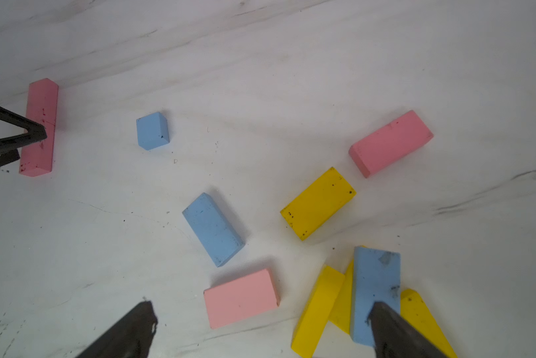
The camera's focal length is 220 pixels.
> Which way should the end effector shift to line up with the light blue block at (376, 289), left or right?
Right.
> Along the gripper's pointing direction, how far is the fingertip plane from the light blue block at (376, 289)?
About 0.049 m.
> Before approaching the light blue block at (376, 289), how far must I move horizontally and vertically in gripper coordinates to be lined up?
0.081 m to the right, 0.039 m down.
